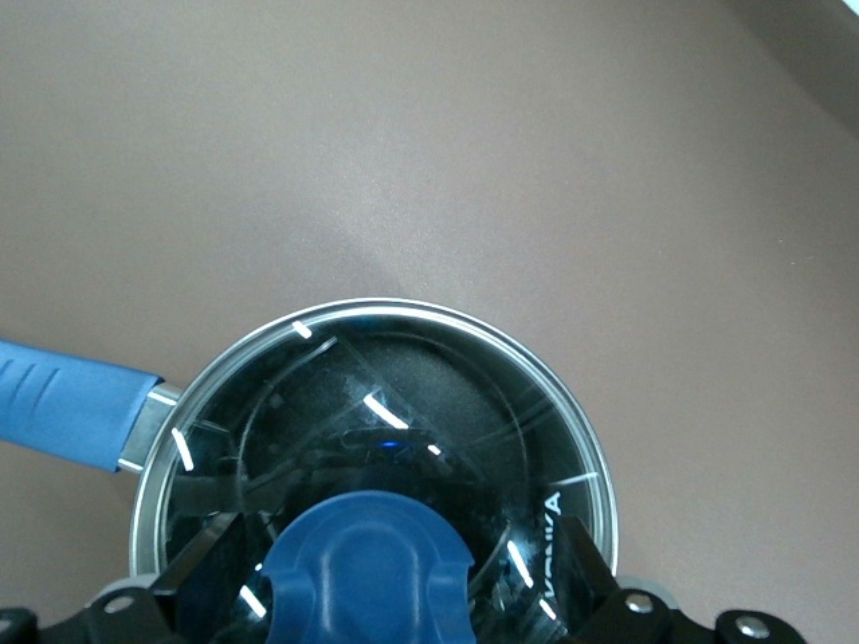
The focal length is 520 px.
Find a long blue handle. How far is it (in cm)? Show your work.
Position in the image: (70, 408)
Opposite edges: (55, 455), (80, 359)
Size in the image = √((80 - 55)² + (455 - 359)²) = 99 px
Physical size ≈ 3.6 cm
Depth = focal length × physical size / size in the image = 520 × 3.6 / 99 = 18.9 cm
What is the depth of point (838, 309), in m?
0.286
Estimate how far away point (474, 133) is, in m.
0.277
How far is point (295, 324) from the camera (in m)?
0.189
